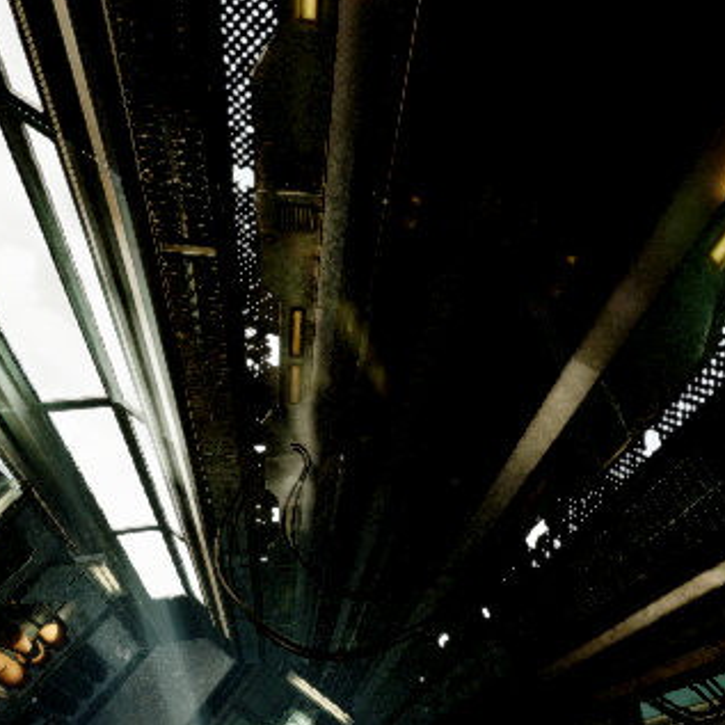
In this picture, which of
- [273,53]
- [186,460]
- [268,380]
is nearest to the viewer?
[273,53]

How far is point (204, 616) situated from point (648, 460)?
12.5 meters

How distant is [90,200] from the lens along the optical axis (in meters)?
4.61

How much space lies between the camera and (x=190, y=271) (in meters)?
4.84

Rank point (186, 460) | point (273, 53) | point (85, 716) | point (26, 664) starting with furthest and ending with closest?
point (85, 716) → point (26, 664) → point (186, 460) → point (273, 53)

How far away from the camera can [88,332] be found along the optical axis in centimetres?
642

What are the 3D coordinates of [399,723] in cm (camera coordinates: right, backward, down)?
(63, -1149, 560)

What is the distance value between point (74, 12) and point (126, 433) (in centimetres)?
532

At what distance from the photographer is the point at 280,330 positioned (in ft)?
17.7

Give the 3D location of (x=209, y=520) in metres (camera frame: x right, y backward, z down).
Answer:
(-1.70, -8.73, 1.80)

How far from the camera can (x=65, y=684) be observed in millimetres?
13967

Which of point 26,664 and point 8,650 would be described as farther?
point 26,664

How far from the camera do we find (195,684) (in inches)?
631

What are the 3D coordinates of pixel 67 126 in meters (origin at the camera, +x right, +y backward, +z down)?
(-1.57, -4.15, -1.28)

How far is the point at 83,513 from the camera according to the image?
9671mm

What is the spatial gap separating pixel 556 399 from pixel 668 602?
123 centimetres

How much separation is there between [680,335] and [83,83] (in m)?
3.08

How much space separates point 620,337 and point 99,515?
8.07 meters

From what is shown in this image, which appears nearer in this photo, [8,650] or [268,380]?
[268,380]

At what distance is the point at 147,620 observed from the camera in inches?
573

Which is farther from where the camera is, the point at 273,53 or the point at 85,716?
the point at 85,716

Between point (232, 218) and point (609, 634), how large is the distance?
11.0 ft

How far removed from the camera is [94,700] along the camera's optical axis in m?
15.7
